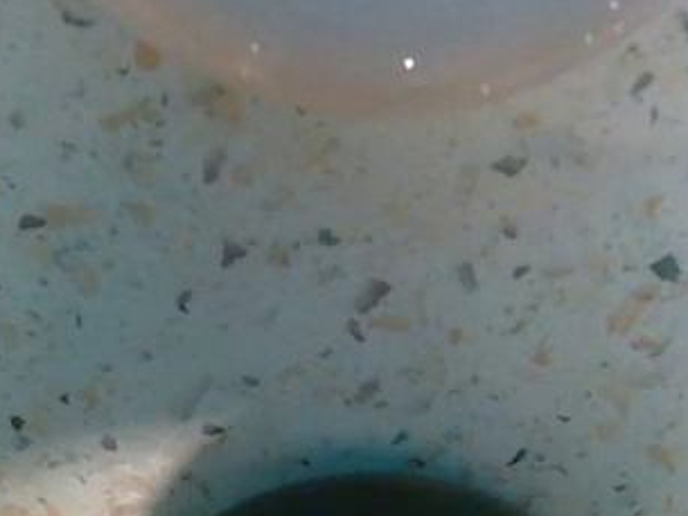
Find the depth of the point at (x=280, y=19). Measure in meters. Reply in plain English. The depth is 0.066 m.
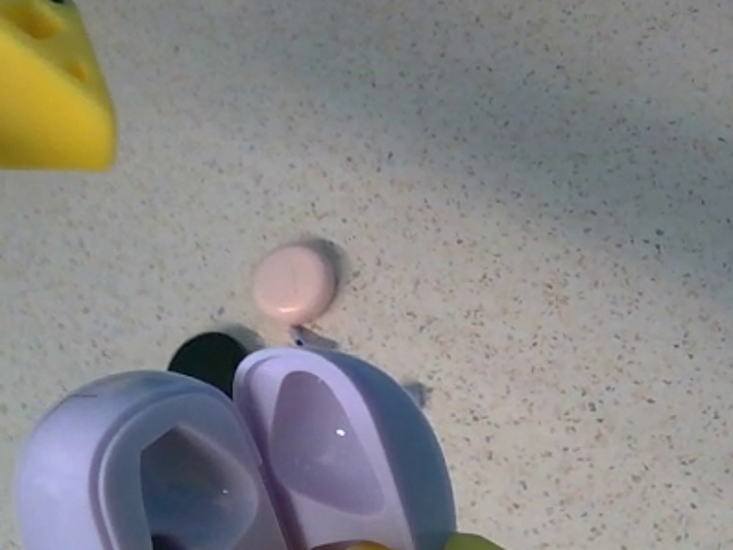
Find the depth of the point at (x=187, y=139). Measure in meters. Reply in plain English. The depth is 0.516 m.
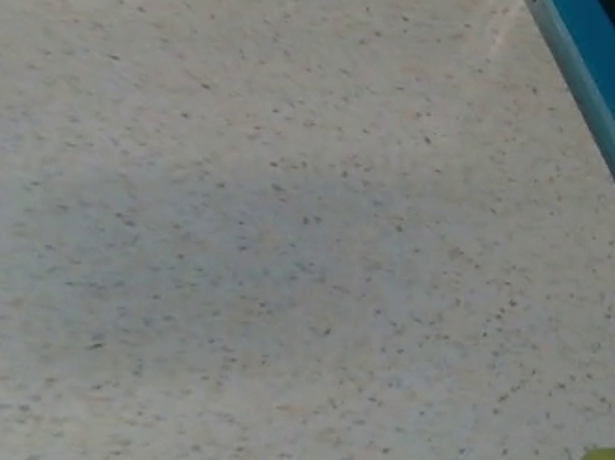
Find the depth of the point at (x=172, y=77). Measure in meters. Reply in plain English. The depth is 0.430 m.
